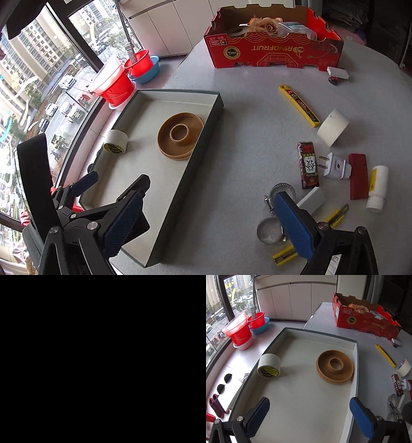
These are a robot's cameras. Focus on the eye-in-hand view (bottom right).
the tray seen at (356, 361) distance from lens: 18.9 centimeters
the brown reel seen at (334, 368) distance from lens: 20.1 centimeters
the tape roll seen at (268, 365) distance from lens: 16.2 centimeters
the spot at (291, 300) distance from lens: 108.5 centimeters
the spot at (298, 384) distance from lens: 18.4 centimeters
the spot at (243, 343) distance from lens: 98.3 centimeters
